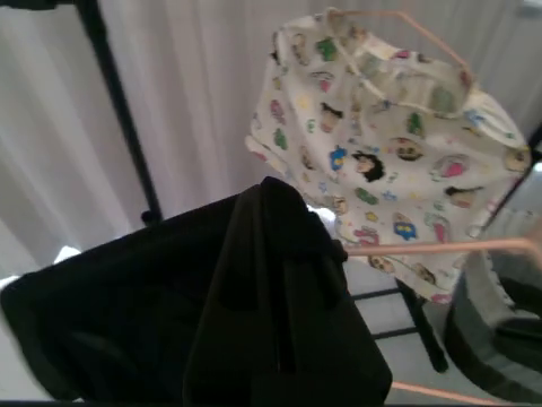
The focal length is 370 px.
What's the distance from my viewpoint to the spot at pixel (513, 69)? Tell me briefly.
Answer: Relative to the camera, the spot at pixel (513, 69) sits at a depth of 124.5 cm.
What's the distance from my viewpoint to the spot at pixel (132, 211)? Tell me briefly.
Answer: Relative to the camera, the spot at pixel (132, 211) sits at a depth of 136.0 cm.
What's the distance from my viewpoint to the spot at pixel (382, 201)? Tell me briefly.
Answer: Relative to the camera, the spot at pixel (382, 201) sits at a depth of 63.7 cm.
